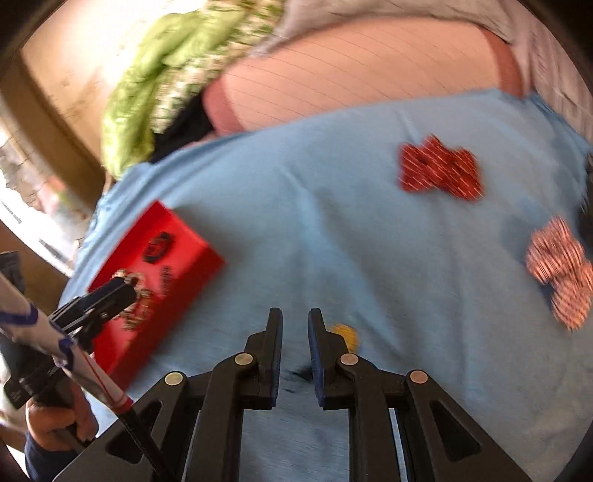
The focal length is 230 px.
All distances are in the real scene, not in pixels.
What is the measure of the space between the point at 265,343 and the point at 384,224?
0.155 meters

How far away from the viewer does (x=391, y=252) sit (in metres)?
0.176

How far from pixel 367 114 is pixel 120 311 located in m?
0.438

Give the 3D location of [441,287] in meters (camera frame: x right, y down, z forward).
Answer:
(0.113, 0.024, 0.144)

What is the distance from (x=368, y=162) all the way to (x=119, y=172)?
2.445ft

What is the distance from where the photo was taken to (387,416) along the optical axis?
0.049 meters

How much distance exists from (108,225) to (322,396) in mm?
647

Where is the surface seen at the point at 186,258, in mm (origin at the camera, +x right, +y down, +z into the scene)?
(-137, 4, 272)

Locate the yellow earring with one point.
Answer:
[346, 333]

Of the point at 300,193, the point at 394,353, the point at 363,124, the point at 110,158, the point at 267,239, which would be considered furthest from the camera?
the point at 110,158

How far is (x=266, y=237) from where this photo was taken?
241 millimetres

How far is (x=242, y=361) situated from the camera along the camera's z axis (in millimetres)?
76

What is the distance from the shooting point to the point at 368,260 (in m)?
0.181

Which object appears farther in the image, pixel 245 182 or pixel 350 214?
pixel 245 182

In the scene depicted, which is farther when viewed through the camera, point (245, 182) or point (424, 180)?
point (245, 182)

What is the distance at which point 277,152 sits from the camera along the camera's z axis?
0.339 m

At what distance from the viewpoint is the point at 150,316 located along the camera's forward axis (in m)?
0.194

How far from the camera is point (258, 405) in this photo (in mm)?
66
